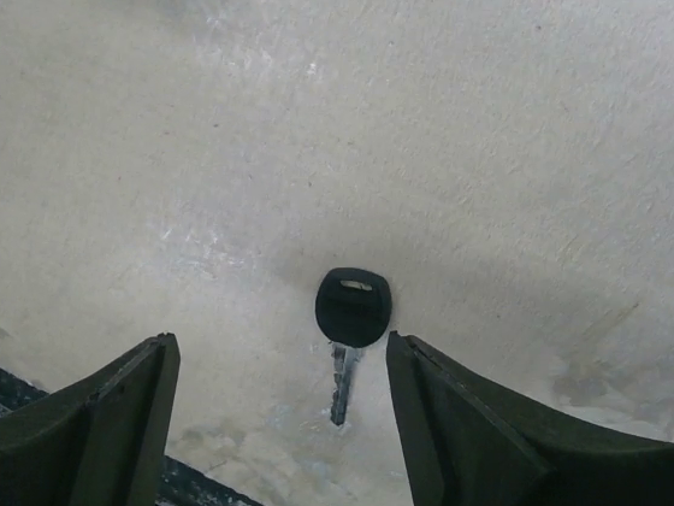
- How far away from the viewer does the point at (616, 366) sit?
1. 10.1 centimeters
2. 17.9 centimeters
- 2.
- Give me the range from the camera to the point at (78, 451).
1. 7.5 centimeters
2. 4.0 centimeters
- 1.
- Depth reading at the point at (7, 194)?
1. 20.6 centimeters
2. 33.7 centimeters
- 1.
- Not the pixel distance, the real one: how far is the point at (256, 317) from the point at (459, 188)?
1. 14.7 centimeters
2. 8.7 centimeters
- 2.
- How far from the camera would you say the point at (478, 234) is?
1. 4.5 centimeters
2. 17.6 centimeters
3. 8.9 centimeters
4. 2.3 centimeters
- 2.
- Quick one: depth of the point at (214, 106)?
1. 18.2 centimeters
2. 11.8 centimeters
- 1.
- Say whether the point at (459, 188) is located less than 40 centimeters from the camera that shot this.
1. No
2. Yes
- 2.
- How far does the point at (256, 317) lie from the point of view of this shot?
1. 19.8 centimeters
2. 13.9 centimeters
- 1.
